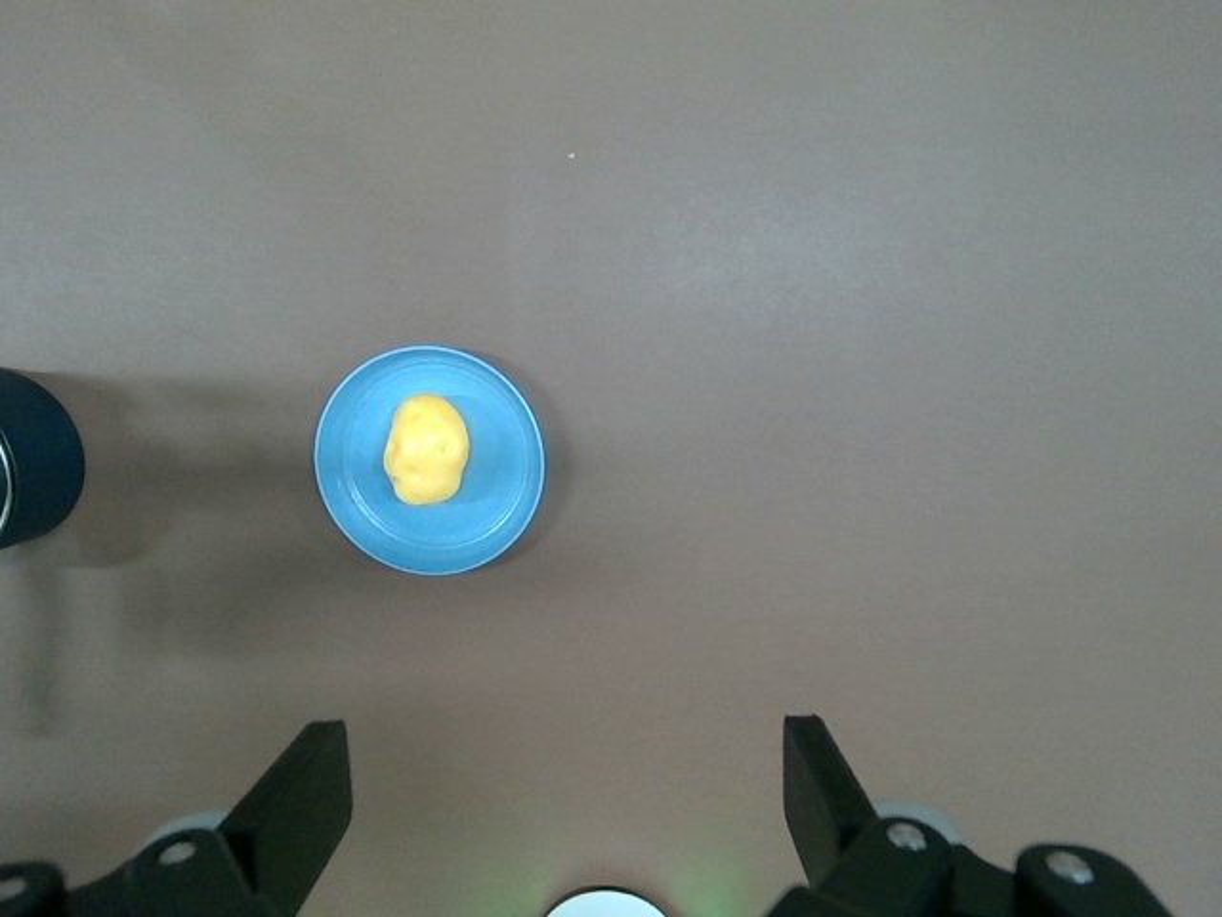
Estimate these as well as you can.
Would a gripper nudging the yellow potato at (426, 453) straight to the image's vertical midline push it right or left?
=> Right.
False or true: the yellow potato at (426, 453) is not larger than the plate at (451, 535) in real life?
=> True.
